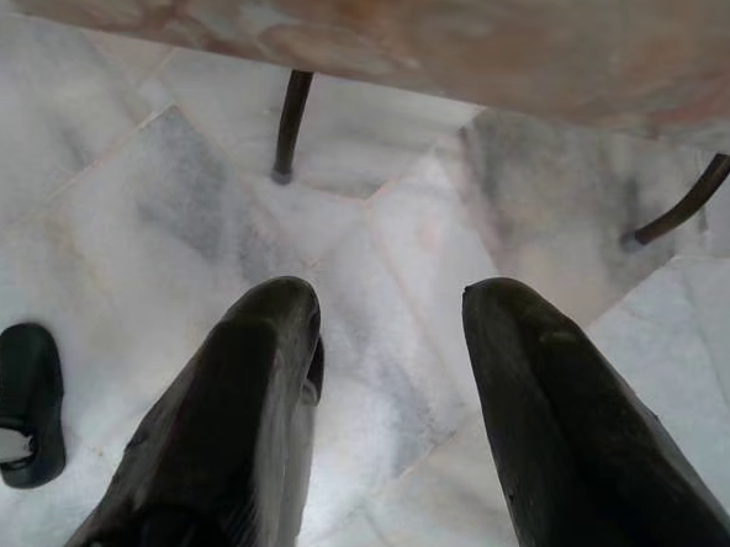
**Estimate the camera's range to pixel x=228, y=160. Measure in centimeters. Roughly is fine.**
About 63 centimeters.

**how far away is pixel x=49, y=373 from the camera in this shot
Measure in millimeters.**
About 601 millimeters.

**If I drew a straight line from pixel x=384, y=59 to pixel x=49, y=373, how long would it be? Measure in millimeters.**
About 549 millimeters.

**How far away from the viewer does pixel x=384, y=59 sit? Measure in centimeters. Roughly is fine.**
About 33 centimeters.

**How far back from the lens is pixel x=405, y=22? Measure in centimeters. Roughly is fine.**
About 28 centimeters.

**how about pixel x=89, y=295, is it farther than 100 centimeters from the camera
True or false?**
False.

